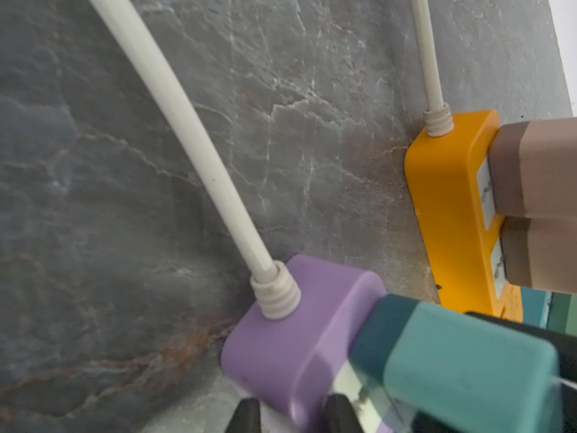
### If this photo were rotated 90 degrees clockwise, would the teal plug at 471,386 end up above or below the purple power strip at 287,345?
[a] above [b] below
[b] below

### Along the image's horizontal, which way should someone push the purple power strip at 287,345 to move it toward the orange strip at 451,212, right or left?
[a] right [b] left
[a] right

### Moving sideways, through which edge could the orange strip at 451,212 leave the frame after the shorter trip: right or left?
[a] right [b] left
[a] right

